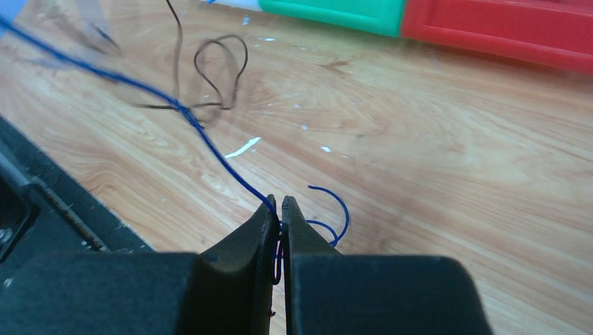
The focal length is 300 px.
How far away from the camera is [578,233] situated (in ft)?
0.51

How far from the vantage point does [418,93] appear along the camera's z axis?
0.21 metres

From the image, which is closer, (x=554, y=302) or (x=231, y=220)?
(x=554, y=302)

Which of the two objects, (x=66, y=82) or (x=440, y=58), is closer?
(x=440, y=58)

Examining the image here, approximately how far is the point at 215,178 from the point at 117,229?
134 mm

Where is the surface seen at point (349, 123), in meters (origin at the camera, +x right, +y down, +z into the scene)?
(0.041, -0.031, 0.221)

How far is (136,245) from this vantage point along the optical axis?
0.939 ft

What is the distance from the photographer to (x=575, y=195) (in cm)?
15.9

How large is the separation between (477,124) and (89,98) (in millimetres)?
399

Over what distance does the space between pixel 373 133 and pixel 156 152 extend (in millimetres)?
200

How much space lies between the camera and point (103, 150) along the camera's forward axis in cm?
31.6

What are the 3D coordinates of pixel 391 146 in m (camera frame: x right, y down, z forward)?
(0.067, -0.013, 0.204)

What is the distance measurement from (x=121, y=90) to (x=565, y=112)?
15.42 inches

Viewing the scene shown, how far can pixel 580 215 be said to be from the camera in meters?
0.16

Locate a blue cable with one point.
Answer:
(210,146)

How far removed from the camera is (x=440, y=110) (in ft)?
0.65

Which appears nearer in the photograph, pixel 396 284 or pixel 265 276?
pixel 396 284

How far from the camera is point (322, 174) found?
21.6cm
